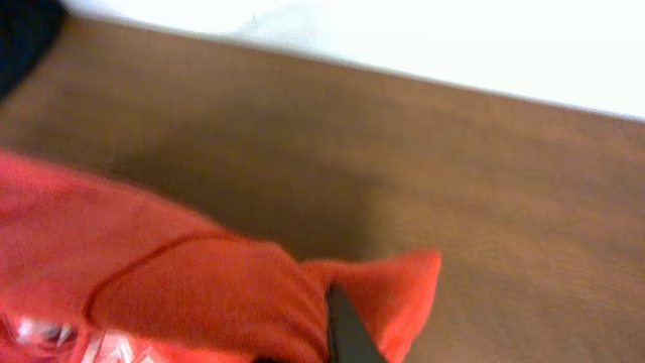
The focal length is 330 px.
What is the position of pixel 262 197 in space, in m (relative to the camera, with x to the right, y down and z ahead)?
(-0.047, 0.013, 0.268)

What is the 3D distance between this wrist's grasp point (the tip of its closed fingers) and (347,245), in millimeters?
149

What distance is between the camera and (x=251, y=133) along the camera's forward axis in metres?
0.296

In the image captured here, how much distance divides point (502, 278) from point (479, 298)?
21 mm

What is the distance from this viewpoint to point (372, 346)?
0.060 metres

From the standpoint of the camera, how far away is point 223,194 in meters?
0.275

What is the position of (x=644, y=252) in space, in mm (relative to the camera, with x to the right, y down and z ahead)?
(211, 47, 211)

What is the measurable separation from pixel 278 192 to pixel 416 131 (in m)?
0.125

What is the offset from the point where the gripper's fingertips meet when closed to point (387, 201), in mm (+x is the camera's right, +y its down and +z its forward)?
(52, -19, 156)

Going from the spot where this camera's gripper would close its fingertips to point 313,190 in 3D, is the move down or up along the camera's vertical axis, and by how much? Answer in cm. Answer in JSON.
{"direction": "up", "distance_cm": 2.7}

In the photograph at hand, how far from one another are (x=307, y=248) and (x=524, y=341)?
15.1 cm

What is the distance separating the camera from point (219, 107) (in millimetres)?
314

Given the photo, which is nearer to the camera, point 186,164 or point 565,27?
point 565,27

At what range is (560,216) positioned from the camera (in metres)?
0.228

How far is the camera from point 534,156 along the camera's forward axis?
248 millimetres

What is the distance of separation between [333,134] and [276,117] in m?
0.056

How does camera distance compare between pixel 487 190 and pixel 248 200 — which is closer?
pixel 487 190

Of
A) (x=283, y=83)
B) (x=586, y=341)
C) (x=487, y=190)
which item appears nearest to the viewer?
(x=586, y=341)

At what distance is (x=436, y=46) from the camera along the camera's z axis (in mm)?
261

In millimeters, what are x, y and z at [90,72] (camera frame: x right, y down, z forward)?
(-258, -122, 364)

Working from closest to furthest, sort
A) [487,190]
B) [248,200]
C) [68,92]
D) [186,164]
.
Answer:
1. [487,190]
2. [248,200]
3. [186,164]
4. [68,92]

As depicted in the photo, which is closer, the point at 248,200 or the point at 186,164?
the point at 248,200

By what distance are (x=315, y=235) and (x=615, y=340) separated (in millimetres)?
195

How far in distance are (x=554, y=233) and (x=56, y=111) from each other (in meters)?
0.473

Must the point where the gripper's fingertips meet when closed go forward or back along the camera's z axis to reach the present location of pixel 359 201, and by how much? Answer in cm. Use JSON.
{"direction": "forward", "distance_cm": 16.0}

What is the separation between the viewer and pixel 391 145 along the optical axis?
0.270 m

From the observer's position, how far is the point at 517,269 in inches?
8.58
